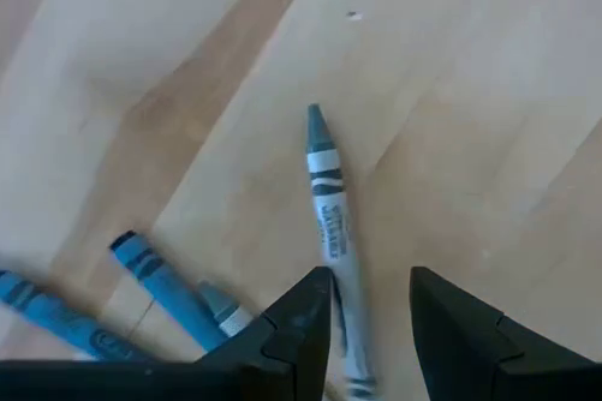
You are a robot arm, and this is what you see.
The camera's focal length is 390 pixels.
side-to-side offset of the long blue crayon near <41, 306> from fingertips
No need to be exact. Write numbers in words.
Left: four inches
